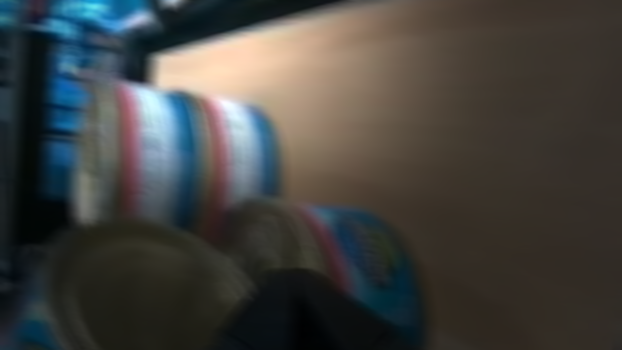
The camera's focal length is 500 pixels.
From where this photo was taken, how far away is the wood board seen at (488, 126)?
About 15.9 centimeters.
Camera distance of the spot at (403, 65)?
About 19.0 centimeters.
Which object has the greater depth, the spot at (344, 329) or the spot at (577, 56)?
The spot at (577, 56).
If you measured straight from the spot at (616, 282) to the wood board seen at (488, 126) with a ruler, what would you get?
About 5.5 centimeters.
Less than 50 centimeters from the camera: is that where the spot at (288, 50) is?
Yes.
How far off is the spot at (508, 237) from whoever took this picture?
About 15.0 centimeters.
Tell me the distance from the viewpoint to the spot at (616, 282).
About 12.6 centimeters.
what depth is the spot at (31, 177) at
About 84.7 centimeters.
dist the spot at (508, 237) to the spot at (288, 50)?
About 14.8 centimeters.
